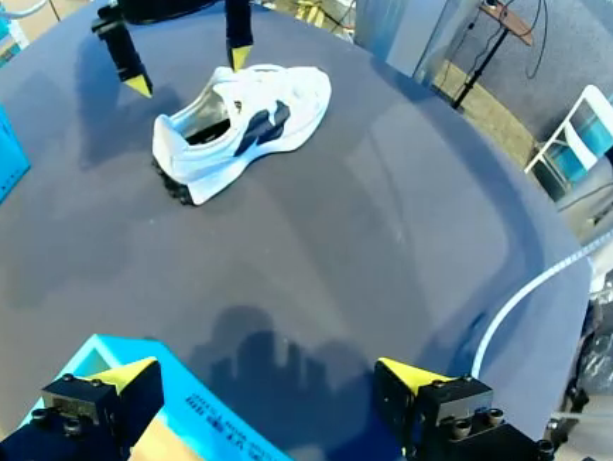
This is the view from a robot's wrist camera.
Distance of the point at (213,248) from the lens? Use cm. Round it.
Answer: About 35 cm.
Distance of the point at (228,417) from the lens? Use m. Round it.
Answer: About 0.25 m.
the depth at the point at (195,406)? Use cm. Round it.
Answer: About 21 cm.
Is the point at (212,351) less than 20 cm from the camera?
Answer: No.
